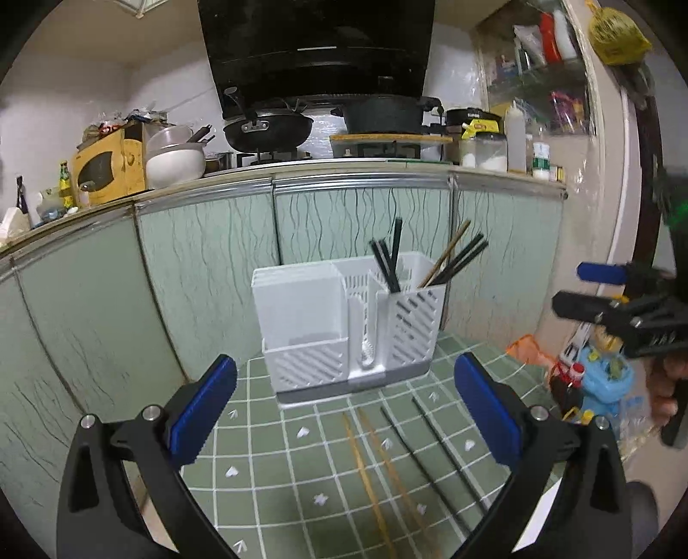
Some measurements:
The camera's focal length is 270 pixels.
- I need the width of the white plastic utensil caddy.
(A) 70.1 cm
(B) 40.7 cm
(C) 120.5 cm
(D) 23.7 cm
- D
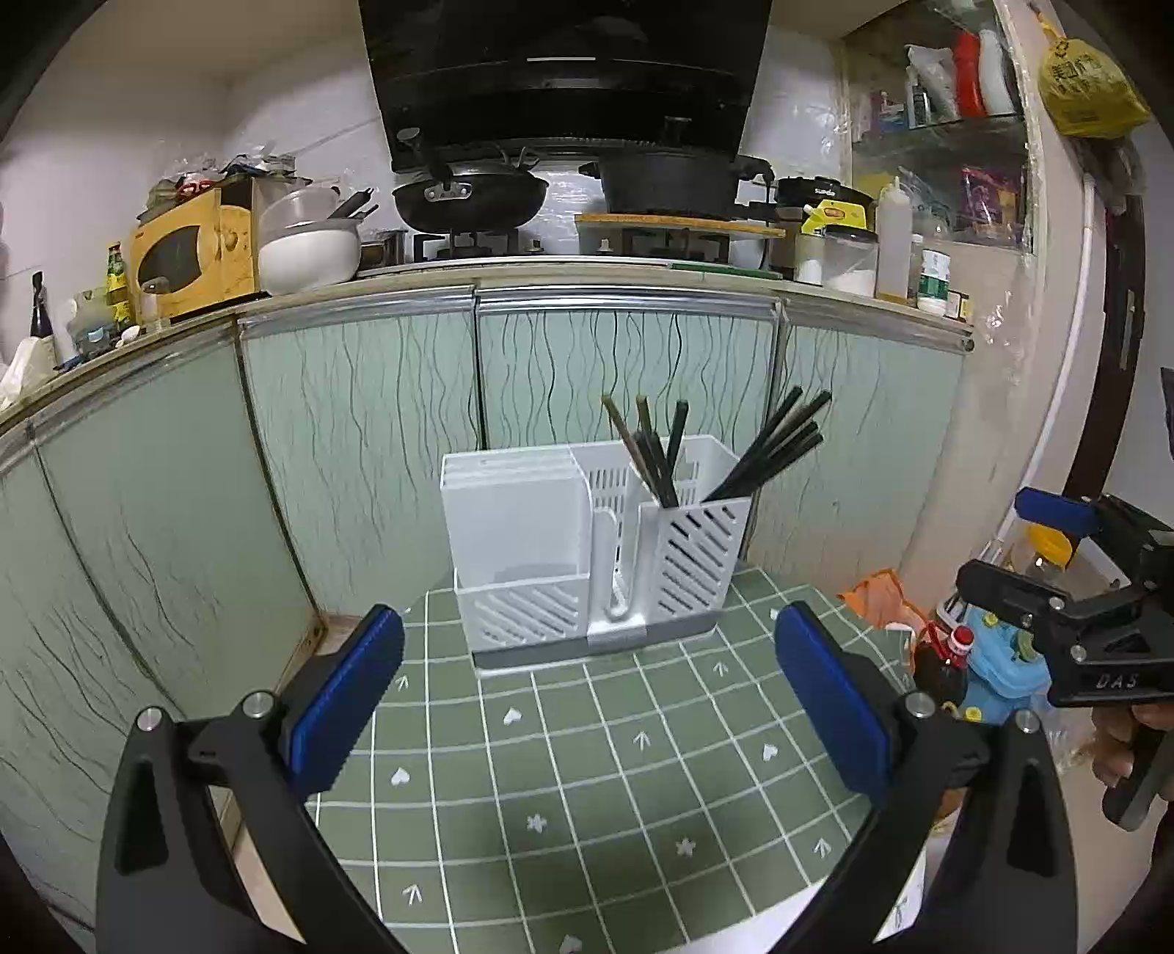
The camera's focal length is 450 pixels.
- I need the width of the white utensil holder.
(A) 16.6 cm
(B) 23.7 cm
- B
